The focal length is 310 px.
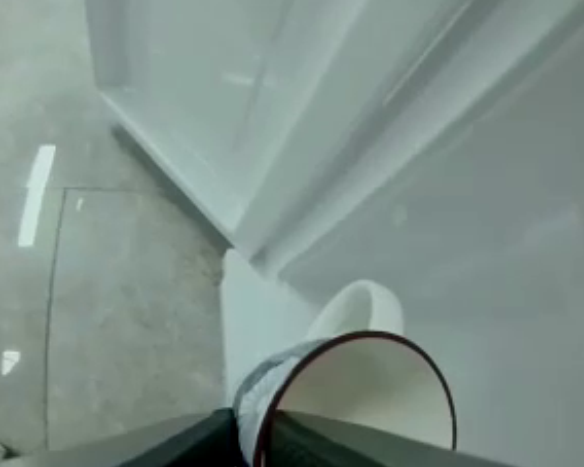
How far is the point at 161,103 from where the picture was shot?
11.88 inches

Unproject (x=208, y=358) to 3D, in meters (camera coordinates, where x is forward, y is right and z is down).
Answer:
(0.321, -0.090, 0.139)

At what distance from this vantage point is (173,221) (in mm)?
371

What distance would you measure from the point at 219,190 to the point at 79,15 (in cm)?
54.0

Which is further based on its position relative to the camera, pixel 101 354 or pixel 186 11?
pixel 101 354

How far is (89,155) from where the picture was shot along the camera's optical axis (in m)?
0.363

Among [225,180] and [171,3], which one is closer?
[171,3]

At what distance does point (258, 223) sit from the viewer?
282 millimetres

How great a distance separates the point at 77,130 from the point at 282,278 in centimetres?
35.3

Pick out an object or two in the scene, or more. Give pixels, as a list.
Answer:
- cup (377, 381)

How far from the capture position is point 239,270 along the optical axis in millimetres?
343

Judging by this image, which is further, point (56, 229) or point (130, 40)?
point (56, 229)

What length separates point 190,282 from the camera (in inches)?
13.71

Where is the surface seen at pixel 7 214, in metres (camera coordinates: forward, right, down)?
(0.289, -0.343, -0.029)

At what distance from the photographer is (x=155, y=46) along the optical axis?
24.6 centimetres

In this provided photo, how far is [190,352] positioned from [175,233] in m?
0.145

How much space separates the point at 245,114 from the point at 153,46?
12.0 centimetres

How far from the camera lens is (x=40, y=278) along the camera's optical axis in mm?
280
